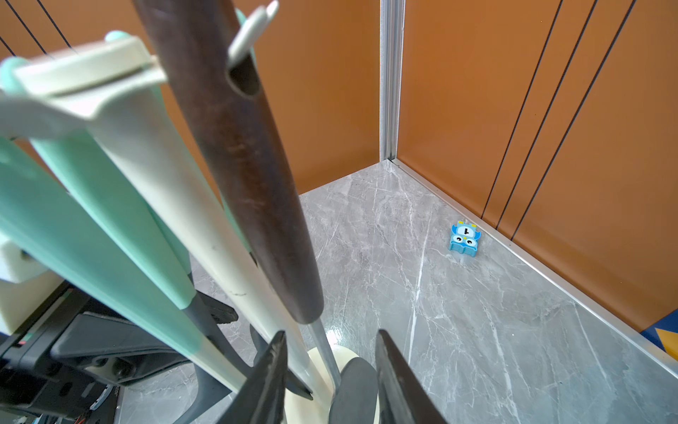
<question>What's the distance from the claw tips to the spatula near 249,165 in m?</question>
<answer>The distance from the fingertips to the spatula near 249,165 is 0.07 m.</answer>
